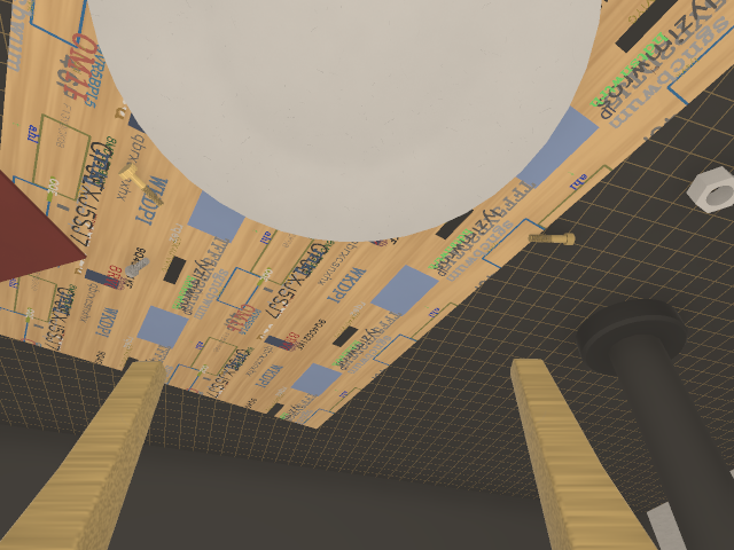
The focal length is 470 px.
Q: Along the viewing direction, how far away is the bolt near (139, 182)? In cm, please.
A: 32.3 cm
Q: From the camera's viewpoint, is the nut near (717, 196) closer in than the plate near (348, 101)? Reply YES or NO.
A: NO
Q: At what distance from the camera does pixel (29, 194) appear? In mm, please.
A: 340 mm
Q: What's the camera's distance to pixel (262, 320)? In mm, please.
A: 436 mm
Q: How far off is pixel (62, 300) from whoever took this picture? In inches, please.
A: 16.6 in
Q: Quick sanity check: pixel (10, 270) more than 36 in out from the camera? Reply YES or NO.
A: NO
